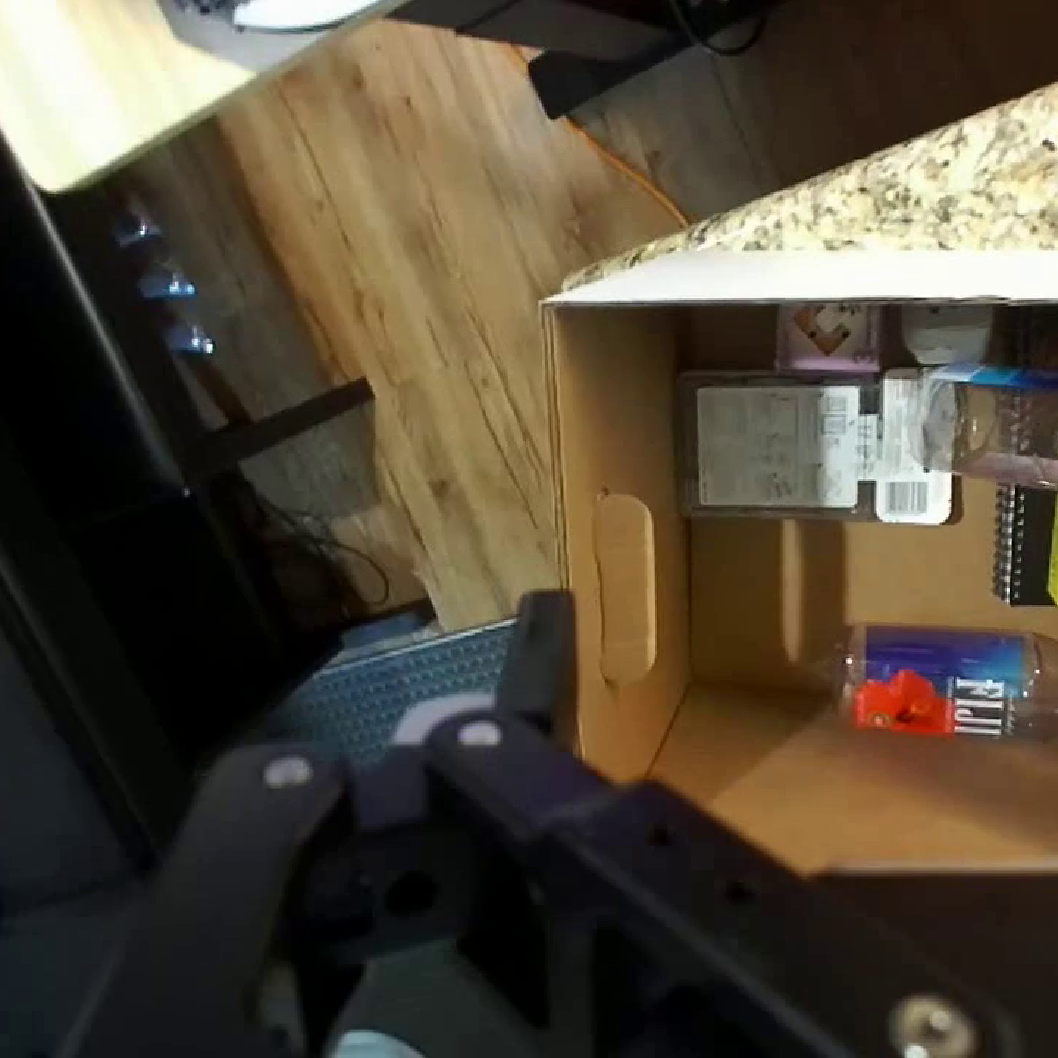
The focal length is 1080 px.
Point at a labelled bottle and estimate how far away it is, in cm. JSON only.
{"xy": [938, 681], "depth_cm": 68.2}
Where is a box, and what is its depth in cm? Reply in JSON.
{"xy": [716, 600], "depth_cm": 75.7}
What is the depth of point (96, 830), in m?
1.009
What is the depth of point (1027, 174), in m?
0.632
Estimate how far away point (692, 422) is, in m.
0.706
